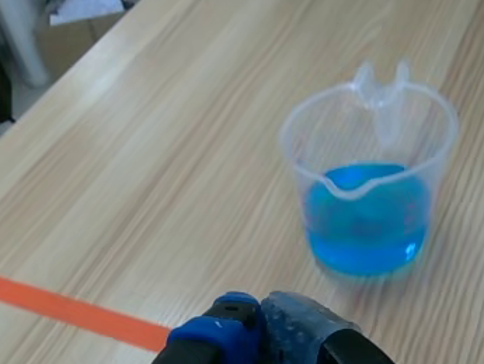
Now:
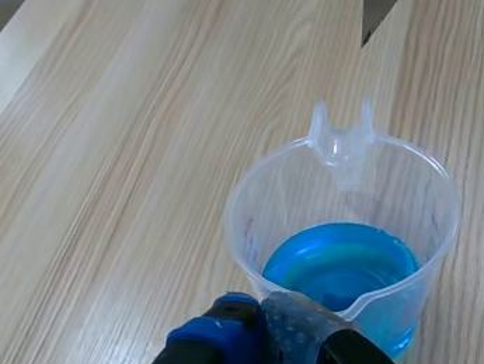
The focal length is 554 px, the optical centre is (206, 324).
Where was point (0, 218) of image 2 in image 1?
[103, 154]
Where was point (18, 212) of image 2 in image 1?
[119, 150]
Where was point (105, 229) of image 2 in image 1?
[187, 166]
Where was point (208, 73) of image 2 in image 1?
[288, 59]
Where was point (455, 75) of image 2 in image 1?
out of view
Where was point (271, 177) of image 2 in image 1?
[320, 111]
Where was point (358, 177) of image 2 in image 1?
[389, 120]
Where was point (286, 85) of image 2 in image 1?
[352, 71]
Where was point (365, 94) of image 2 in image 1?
[417, 81]
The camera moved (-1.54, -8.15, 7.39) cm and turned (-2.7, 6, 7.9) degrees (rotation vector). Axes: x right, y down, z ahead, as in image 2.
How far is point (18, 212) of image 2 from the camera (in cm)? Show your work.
Match in image 1: (119, 150)
Lens distortion: small
Corrected for the turn = (119, 150) rotated by (2.7, -6, -7.9) degrees = (30, 135)
Parallax in y = 135 - 212 = -77 px
Pixels from centre = 135 - 324 = -189 px
Depth = (focal length * move down - pixels from centre * move ahead) / parallax = (554 * (-8.15) - (-189) * 7.39) / (-77) = (-4515.1 - (-1396.71)) / (-77) = -3118.39 / (-77) = 40.5 cm
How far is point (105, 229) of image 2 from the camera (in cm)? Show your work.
Match in image 1: (187, 166)
Lens distortion: small
Corrected for the turn = (187, 166) rotated by (2.7, -6, -7.9) degrees = (104, 144)
Parallax in y = 144 - 229 = -85 px
Pixels from centre = 144 - 324 = -180 px
Depth = (focal length * move down - pixels from centre * move ahead) / parallax = (554 * (-8.15) - (-180) * 7.39) / (-85) = (-4515.1 - (-1330.2)) / (-85) = -3184.9 / (-85) = 37.5 cm
